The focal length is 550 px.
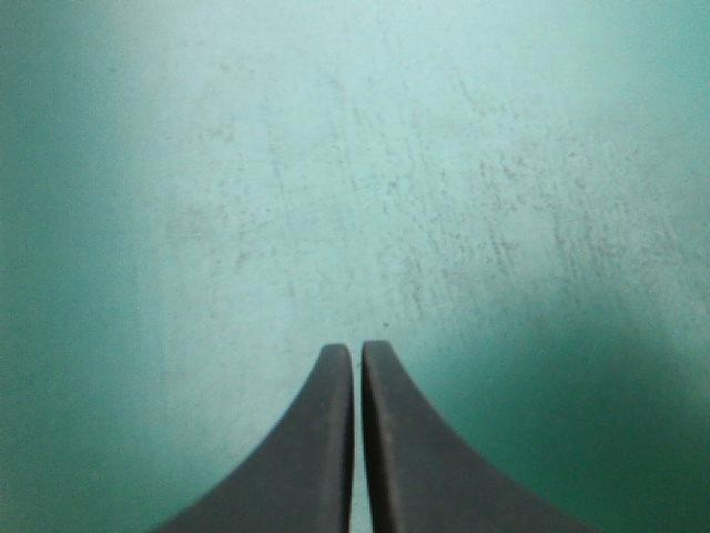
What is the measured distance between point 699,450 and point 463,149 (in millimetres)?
243

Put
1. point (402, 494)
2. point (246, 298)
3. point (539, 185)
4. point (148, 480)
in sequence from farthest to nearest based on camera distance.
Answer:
point (539, 185), point (246, 298), point (148, 480), point (402, 494)

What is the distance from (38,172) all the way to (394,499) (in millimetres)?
308

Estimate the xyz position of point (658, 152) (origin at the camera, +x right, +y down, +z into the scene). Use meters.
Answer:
(0.246, -0.069, 0.442)

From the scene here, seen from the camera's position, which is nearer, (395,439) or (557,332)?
(395,439)

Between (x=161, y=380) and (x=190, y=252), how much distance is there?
0.234ft

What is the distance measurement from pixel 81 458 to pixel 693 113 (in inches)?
20.10

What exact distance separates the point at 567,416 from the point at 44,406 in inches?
11.23

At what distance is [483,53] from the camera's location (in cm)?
44.2

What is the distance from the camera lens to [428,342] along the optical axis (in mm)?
330

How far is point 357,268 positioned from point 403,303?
35mm

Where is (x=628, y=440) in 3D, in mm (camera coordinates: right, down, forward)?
(169, 122, 336)

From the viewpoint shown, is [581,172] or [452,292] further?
[581,172]

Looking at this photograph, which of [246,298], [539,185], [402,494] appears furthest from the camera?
[539,185]

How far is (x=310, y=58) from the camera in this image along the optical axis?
39.3 cm

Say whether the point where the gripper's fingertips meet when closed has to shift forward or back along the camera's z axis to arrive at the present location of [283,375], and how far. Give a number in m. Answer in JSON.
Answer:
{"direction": "forward", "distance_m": 0.178}

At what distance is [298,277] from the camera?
324 mm

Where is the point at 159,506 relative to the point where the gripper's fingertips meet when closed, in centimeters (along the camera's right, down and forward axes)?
(-9.0, 9.3, 13.7)

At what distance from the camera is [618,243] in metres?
0.396

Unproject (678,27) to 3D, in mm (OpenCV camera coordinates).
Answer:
(301, -195, 509)

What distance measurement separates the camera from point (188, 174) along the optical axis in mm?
330

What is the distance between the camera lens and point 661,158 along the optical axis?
440 millimetres

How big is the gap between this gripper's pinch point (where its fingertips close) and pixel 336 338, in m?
0.197

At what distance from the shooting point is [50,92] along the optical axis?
32.8 cm

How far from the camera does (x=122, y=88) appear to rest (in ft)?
1.123

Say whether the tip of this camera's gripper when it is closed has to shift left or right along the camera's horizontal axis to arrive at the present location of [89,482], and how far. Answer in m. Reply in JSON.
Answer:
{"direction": "left", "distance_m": 0.121}

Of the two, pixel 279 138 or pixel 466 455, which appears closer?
pixel 466 455
